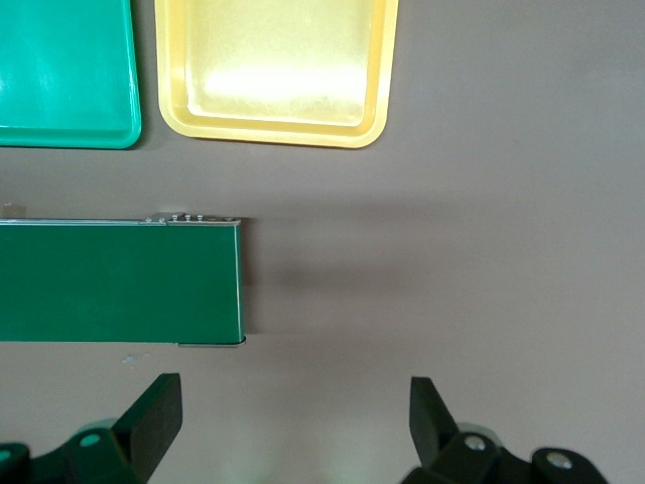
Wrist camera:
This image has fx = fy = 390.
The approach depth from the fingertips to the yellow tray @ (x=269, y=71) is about 13.0 in.
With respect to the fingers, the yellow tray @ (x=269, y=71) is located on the left.
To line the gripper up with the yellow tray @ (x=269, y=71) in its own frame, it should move 2.1 in left and 9.0 in up.
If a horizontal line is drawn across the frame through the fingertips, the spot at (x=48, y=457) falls below it.
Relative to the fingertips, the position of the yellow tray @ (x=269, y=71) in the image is higher.
